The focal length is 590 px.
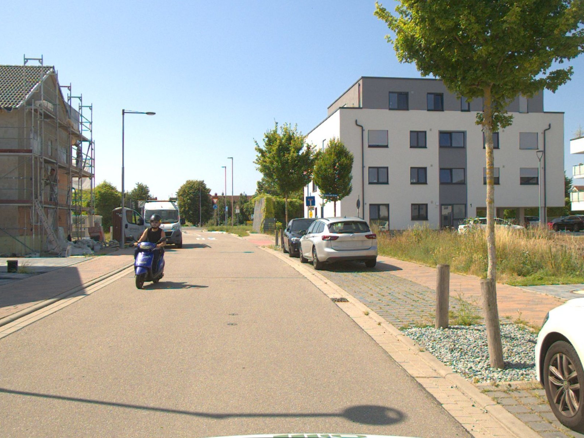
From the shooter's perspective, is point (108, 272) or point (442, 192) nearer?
point (108, 272)

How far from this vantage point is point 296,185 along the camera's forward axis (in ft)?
100

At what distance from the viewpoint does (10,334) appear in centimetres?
775

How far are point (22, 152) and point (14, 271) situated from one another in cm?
1062

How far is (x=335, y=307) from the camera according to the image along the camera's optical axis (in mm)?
10311

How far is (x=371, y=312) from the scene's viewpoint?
976 cm

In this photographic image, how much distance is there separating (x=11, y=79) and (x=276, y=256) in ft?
50.8

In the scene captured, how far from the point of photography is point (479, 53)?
264 inches

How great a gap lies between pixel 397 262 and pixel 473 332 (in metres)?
11.6

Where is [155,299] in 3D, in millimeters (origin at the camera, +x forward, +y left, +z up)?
(11086, 2564, -1452)

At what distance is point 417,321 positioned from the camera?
8774mm

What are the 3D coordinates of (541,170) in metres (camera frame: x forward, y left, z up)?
(49.91, -21.10, 3.90)

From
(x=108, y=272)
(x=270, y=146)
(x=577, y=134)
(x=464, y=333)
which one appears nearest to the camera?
(x=464, y=333)

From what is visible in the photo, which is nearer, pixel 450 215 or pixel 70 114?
pixel 70 114

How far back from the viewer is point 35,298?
35.7 feet

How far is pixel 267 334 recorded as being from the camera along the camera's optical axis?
793 cm

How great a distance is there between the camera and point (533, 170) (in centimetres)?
4985

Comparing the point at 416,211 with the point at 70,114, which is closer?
the point at 70,114

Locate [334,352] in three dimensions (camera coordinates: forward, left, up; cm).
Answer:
(697, -50, -150)

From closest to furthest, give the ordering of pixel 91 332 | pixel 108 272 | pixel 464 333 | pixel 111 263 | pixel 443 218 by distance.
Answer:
pixel 464 333, pixel 91 332, pixel 108 272, pixel 111 263, pixel 443 218

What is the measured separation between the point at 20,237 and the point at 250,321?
66.0 ft

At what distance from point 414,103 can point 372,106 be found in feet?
11.7

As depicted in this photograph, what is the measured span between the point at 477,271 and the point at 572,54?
8848mm
